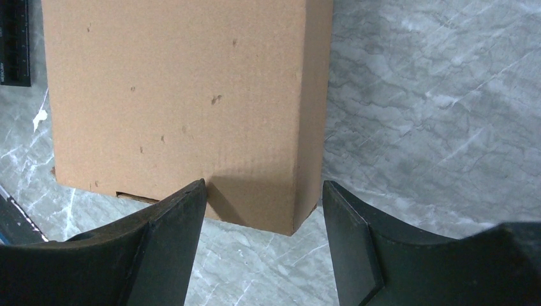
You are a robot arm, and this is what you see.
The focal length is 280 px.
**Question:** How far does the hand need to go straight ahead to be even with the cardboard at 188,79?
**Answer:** About 0.04 m

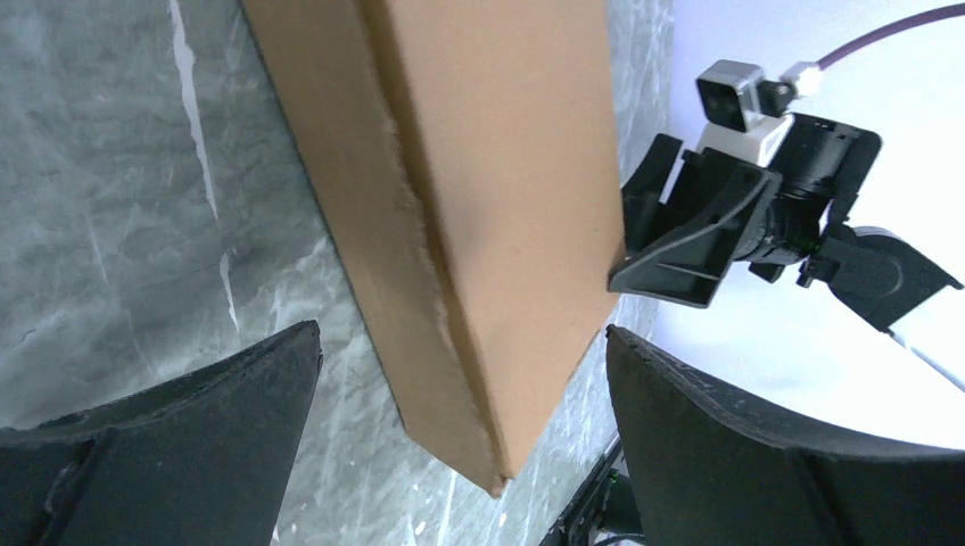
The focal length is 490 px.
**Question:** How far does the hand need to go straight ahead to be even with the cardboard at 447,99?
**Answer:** About 0.07 m

